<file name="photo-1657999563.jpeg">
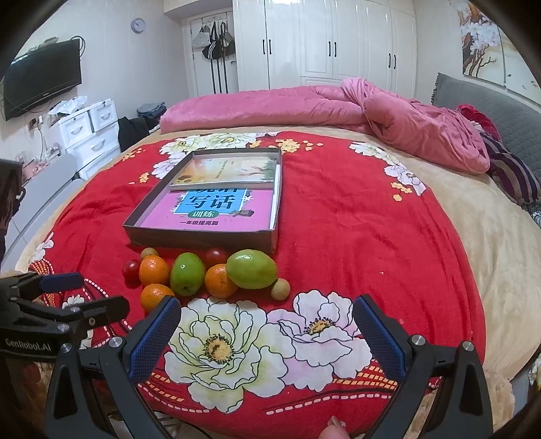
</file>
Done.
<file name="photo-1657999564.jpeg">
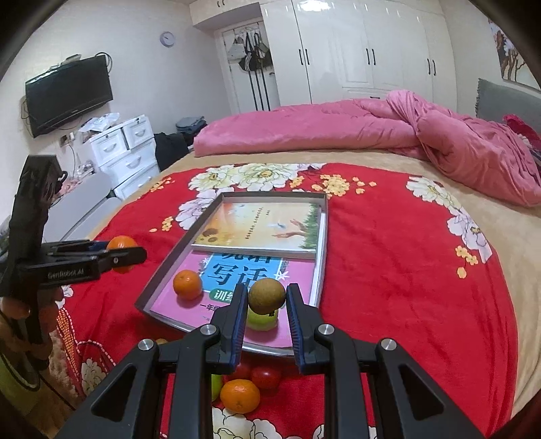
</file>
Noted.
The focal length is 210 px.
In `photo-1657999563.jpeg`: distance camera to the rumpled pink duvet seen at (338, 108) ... 0.692 m
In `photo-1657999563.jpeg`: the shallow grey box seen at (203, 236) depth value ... 0.243 m
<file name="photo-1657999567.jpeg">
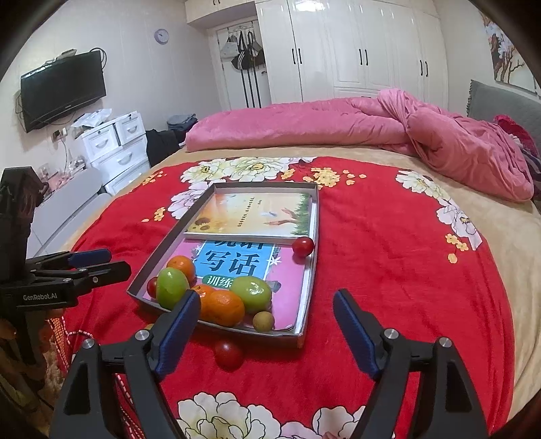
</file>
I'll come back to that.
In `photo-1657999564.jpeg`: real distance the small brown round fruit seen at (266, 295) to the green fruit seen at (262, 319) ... 0.097 m
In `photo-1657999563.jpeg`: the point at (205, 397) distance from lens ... 0.144 m
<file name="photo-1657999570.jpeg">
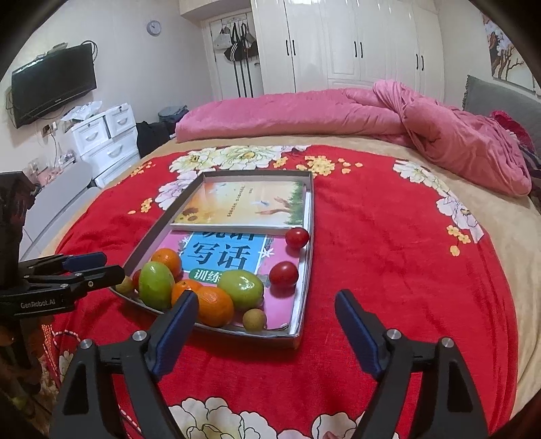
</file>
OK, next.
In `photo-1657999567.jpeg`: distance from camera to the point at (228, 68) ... 2.479 m
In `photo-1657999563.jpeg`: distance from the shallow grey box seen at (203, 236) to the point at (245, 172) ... 0.209 m
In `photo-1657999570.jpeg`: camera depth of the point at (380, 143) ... 0.571 m
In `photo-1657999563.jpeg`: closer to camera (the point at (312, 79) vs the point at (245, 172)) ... The point at (245, 172)
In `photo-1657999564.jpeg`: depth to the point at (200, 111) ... 2.321 m
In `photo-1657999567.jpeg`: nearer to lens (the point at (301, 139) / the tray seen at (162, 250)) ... The tray seen at (162, 250)
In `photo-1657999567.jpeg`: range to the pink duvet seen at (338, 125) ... 0.633 m
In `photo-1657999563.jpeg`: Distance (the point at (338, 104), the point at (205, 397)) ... 0.953 m
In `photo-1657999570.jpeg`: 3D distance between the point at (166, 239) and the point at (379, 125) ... 0.730 m
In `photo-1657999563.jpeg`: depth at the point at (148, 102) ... 1.842 m
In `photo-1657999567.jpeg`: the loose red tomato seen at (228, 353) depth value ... 0.177 m
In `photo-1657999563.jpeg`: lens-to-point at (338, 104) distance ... 0.696 m
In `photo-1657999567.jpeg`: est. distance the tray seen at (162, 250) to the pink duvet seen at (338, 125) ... 0.679 m
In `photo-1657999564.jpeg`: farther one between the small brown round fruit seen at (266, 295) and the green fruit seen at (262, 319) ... The green fruit
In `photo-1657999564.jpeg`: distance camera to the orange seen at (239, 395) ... 0.150 m
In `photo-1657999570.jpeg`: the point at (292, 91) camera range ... 2.098 m
